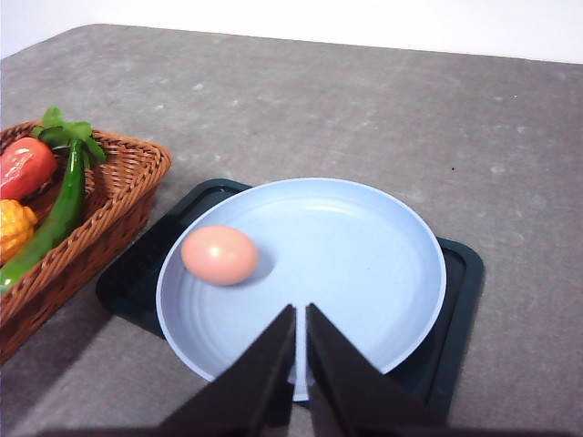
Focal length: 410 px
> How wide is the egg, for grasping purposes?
0.055 m.
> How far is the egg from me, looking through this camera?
0.290 m.
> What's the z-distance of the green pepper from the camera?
0.351 m.
